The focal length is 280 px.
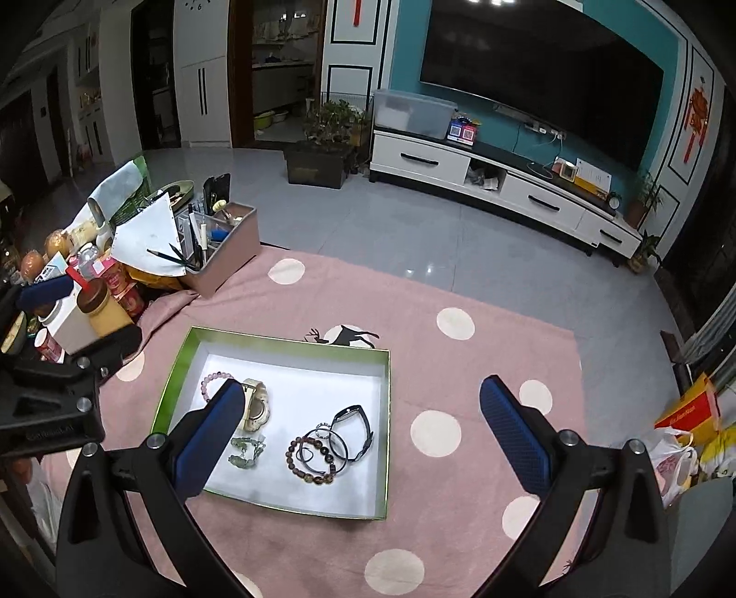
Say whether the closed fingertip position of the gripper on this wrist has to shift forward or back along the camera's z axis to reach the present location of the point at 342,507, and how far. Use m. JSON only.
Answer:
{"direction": "forward", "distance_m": 0.141}

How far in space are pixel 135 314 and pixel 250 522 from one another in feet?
1.396

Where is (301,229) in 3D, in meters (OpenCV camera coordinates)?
(-0.314, -0.346, 1.371)

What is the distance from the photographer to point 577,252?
1559mm

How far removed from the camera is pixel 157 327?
405mm

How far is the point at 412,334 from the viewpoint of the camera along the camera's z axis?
1.500ft

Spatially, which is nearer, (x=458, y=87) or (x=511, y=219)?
(x=458, y=87)

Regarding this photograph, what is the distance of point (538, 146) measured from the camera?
1445 mm

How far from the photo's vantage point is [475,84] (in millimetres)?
1282

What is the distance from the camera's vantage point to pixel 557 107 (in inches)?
45.47

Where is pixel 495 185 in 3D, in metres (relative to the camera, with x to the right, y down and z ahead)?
(0.830, -0.714, 1.551)

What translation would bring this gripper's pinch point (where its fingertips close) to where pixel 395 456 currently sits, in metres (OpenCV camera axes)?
(0.040, 0.166, 0.193)

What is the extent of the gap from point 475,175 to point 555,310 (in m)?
0.945

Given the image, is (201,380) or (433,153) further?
(433,153)

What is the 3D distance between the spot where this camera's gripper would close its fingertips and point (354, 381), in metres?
0.272

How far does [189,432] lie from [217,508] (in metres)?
0.307

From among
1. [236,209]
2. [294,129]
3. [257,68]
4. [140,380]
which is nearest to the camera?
[140,380]

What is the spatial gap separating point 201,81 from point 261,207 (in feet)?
5.752

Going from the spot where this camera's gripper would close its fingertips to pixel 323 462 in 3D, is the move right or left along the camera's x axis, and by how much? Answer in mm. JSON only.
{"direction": "left", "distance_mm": 52}

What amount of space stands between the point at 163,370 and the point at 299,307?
0.851ft

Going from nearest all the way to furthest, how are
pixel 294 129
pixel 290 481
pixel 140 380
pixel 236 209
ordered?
pixel 290 481 → pixel 140 380 → pixel 236 209 → pixel 294 129

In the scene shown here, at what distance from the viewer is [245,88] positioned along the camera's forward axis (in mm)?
1881

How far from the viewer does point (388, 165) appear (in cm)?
164.1

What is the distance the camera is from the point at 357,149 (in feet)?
5.597

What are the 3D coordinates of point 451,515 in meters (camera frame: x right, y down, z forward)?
(0.111, 0.273, 0.267)

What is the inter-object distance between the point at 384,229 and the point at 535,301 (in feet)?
2.786

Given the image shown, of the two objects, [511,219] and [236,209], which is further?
[511,219]
